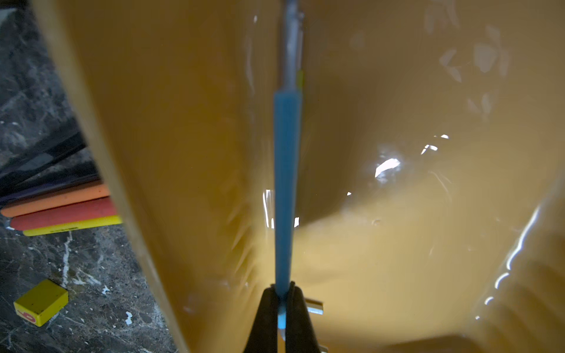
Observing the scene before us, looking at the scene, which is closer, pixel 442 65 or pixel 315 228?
pixel 442 65

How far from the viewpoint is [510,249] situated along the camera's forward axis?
0.10m

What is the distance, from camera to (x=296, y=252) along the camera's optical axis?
12.6 centimetres

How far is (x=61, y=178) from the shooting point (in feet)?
0.49

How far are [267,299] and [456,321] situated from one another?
128mm

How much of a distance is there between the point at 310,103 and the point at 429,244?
0.09m

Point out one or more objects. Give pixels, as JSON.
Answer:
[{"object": "blue-sleeved hex key", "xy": [285, 183]}]

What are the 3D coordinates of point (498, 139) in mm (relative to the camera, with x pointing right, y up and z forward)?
(87, 15, 78)

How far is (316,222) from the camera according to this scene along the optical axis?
113 mm

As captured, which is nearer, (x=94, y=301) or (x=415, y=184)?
(x=415, y=184)

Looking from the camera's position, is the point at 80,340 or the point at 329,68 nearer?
the point at 329,68

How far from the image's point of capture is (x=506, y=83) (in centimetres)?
7.1

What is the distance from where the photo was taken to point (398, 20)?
2.72 inches

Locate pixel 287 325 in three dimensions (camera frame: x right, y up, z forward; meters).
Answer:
(0.003, -0.047, 0.069)

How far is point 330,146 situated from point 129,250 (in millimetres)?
185

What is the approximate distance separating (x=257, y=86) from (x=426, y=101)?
0.07 meters

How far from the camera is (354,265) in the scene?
4.77 inches

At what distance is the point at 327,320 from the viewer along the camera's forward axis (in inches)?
5.82
